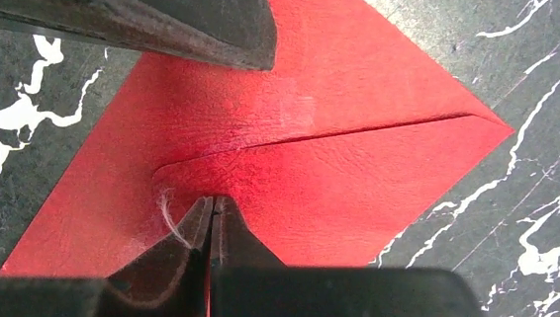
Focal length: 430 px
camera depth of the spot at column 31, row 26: 8.1 centimetres
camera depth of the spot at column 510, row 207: 16.4 centimetres
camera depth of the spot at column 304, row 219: 15.7 centimetres
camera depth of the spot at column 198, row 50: 9.3 centimetres
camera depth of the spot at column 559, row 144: 15.5 centimetres
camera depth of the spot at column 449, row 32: 13.5 centimetres
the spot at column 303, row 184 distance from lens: 14.9 centimetres
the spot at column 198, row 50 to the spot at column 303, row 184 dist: 7.0 centimetres
